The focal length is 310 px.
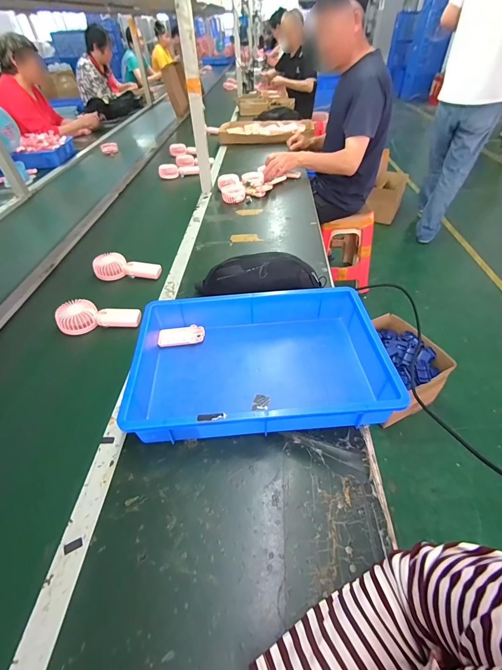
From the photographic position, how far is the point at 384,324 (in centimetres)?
135.1

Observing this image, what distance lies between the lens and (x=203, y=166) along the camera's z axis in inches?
45.65

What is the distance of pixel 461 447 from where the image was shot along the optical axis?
3.750 ft

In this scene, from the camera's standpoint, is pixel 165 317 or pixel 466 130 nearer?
pixel 165 317

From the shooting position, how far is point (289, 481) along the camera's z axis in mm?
453

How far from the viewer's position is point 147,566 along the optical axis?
38.4cm

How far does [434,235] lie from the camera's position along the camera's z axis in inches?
83.68

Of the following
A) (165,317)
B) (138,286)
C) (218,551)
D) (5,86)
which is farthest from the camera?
(5,86)

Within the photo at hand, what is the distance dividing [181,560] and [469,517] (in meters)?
1.069

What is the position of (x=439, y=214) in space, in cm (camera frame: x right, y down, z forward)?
(126.1, -80.2, 205.8)

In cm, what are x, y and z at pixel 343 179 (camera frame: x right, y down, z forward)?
(42.6, -71.1, 141.3)

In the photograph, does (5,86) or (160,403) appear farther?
(5,86)

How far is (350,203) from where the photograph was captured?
147.6cm

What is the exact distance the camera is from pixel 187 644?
33.5 cm

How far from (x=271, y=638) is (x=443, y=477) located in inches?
40.38

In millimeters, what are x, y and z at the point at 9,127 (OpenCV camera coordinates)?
(-1018, -876, 1297)

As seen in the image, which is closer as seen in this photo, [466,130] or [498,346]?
[498,346]

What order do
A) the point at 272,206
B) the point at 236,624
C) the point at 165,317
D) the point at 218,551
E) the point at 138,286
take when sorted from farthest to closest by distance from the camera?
the point at 272,206
the point at 138,286
the point at 165,317
the point at 218,551
the point at 236,624

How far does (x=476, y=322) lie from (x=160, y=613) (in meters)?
1.818

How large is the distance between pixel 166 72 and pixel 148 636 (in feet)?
8.737

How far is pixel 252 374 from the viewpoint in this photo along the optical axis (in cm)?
58.8

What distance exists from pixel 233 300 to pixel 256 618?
49.9cm

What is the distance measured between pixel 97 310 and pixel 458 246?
7.695 feet
